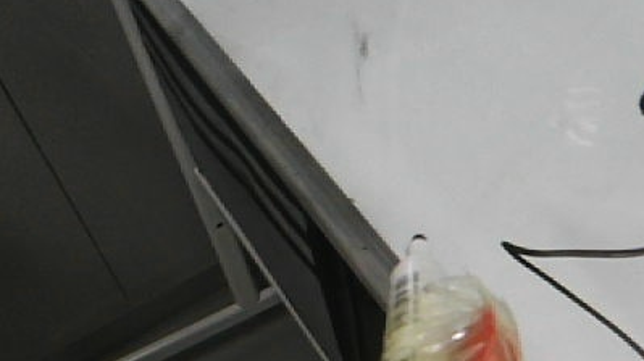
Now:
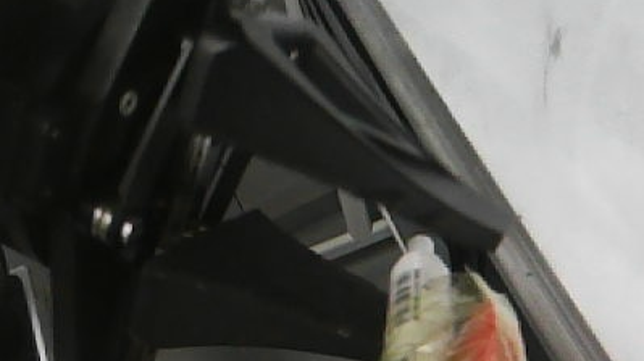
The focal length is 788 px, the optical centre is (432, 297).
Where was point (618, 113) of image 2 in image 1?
[420, 95]
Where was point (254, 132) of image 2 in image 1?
moved
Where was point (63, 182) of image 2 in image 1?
moved
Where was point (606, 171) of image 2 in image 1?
[416, 146]
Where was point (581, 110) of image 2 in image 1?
[391, 98]
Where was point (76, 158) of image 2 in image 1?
moved
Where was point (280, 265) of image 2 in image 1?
moved
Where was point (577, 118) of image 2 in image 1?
[388, 106]
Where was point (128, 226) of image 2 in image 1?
moved
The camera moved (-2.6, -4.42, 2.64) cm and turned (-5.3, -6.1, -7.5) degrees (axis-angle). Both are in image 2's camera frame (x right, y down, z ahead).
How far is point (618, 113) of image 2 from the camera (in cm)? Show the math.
Match in image 1: (420, 95)
Lens distortion: small
Corrected for the turn = (420, 95) rotated by (5.3, 6.1, 7.5) degrees = (537, 20)
Disparity in y = 20 − 113 = -93 px
Pixels from centre = 20 − 297 = -277 px
Depth = (focal length × move down − pixels from centre × move ahead) / disparity = (788 × (-4.42) − (-277) × 2.64) / (-93) = (-3482.96 − (-731.28)) / (-93) = -2751.68 / (-93) = 29.6 cm
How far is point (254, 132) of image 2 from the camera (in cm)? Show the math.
Match in image 1: it moved, so can't triangulate
Depth ≈ 16.4 cm
